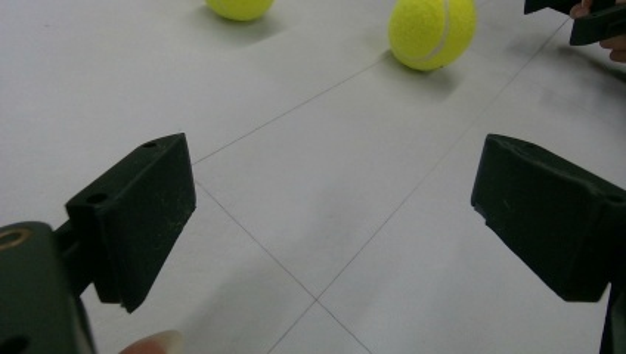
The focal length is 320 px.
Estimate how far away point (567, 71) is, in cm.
34.0
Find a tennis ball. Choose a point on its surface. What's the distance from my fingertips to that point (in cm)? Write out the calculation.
Where the fingertips would meet: pixel (327, 163), depth: about 10.8 cm
Tennis ball: pixel (431, 24), depth: about 22.8 cm
Ahead = object depth - fingertip depth = 22.8 - 10.8 = 12.0 cm
Right of the fingertips: about 8.0 cm
Down from the fingertips: about -10.5 cm
Total distance = sqrt(ahead^2 + right^2 + down^2) = sqrt(12.0^2 + 8.0^2 + (-10.5)^2) = 17.8 cm
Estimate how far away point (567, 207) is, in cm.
6.7
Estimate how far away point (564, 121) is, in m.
0.273
